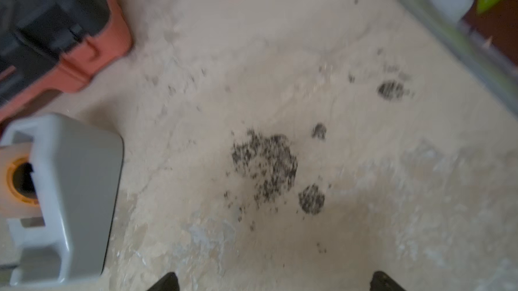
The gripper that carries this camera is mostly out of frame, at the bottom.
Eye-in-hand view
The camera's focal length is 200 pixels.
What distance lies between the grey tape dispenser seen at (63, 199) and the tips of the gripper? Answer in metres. 0.15 metres
